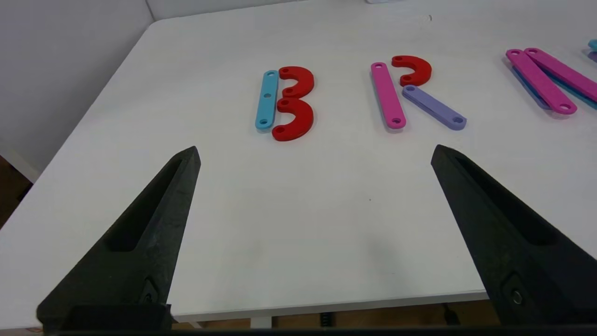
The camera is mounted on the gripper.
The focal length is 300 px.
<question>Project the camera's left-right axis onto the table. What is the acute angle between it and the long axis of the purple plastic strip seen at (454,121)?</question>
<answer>roughly 61°</answer>
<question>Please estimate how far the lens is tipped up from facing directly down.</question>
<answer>roughly 42°</answer>
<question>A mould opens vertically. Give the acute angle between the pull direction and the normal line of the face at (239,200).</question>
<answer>roughly 0°</answer>
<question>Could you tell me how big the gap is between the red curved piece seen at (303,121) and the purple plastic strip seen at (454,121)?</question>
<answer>roughly 4.1 inches</answer>
